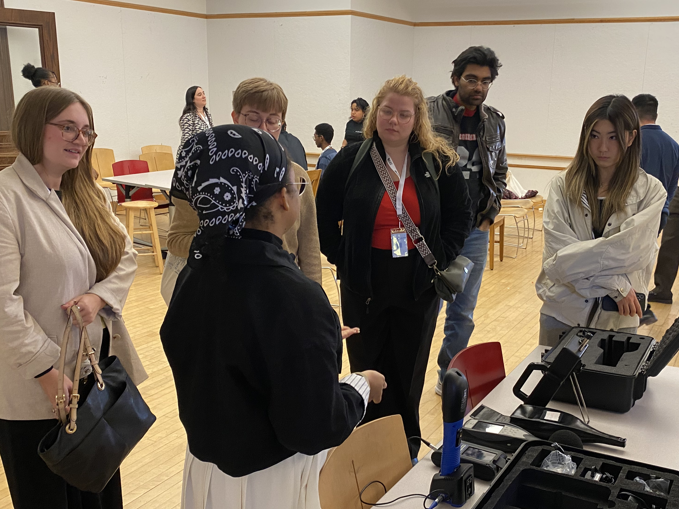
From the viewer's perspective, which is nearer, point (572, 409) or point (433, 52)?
point (572, 409)

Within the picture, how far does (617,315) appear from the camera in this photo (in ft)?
7.32

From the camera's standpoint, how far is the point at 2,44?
7.10 metres

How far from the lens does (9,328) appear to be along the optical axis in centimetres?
172

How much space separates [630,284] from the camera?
223cm

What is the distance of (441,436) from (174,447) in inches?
49.2

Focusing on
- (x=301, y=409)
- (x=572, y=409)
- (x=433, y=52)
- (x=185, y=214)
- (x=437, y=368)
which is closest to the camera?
(x=301, y=409)

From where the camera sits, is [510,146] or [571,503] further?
[510,146]

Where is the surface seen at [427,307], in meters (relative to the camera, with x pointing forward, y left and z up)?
(2.57, -0.35, -0.21)

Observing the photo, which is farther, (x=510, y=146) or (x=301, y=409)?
(x=510, y=146)

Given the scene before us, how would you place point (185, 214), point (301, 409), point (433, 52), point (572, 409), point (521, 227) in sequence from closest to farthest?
point (301, 409)
point (572, 409)
point (185, 214)
point (521, 227)
point (433, 52)

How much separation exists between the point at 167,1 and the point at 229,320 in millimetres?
9322

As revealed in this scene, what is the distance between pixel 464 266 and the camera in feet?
8.46

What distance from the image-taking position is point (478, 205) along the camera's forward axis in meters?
3.14

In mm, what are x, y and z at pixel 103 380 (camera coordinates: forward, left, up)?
(1815, 638, -344)

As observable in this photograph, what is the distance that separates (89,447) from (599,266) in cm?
168

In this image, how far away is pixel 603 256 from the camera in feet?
7.21

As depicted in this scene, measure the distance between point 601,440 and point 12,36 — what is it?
24.6 feet

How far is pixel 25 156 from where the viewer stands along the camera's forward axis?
1821mm

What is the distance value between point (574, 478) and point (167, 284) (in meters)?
1.58

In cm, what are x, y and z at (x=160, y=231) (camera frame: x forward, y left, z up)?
(775, 206, 27)

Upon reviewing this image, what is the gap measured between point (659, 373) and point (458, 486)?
3.20 ft

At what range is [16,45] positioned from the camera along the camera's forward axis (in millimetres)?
7246
